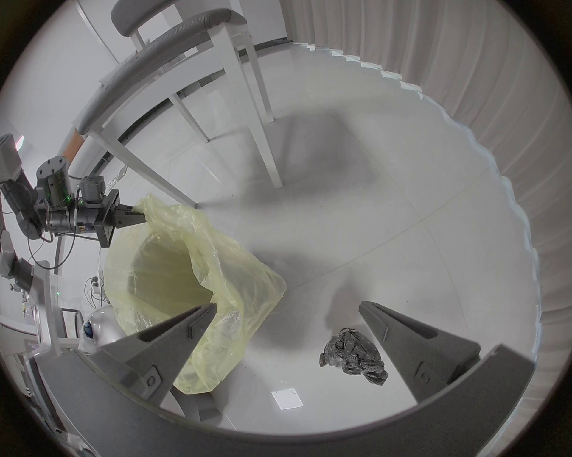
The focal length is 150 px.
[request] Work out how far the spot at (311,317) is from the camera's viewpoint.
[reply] 13.6 inches
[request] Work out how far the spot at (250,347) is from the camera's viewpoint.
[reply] 13.5 inches
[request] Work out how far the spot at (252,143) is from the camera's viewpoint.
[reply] 22.5 inches
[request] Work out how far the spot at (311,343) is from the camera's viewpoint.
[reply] 12.8 inches
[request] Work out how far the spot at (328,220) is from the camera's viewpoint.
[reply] 16.3 inches
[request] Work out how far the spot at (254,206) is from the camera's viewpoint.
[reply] 18.6 inches
